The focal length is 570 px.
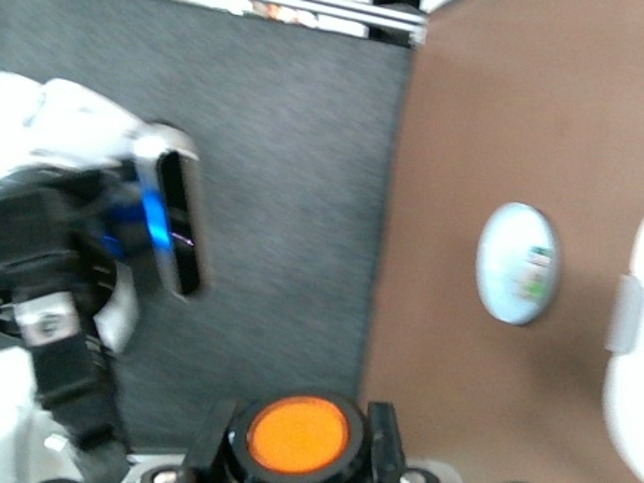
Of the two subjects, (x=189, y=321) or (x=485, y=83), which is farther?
(x=189, y=321)

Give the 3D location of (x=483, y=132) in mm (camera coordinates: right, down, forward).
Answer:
(300, -203, 1044)

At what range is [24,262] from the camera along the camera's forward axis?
30.6cm

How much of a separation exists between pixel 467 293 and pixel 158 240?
0.789 meters

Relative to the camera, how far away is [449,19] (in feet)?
4.065

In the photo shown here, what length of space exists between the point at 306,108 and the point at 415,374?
713 mm

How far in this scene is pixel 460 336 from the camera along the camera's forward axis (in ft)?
3.446

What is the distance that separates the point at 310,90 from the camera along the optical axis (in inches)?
57.49

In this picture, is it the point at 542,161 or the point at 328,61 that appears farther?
the point at 328,61

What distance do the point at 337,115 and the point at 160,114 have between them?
0.442 m

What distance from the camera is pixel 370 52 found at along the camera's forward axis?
4.813 ft

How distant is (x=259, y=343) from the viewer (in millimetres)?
1533

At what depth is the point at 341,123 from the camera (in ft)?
4.877

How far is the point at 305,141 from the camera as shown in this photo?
1477 mm

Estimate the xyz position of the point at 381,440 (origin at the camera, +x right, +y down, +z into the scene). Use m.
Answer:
(0.014, 0.047, 0.135)

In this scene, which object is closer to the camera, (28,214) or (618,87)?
(28,214)

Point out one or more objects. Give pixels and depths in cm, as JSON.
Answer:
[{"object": "switch", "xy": [299, 440], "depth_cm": 13.3}]

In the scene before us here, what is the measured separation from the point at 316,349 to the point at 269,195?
0.436m
